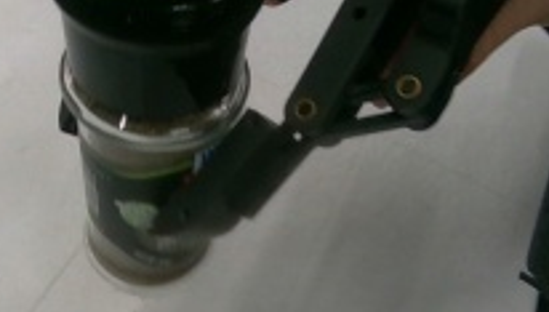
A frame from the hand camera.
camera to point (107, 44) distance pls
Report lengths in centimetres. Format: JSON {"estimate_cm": 10.3}
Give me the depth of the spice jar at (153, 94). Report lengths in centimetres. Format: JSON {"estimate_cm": 11.3}
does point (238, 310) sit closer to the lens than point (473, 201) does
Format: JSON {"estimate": true}
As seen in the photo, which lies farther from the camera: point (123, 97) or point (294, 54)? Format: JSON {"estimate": "point (294, 54)"}
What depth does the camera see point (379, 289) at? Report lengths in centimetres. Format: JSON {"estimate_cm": 26.8}
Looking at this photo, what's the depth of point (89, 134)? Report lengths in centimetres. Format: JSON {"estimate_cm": 12.2}
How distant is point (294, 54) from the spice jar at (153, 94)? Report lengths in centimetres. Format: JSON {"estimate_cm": 24.8}
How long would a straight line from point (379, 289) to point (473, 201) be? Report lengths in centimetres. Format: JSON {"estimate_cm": 8.2}
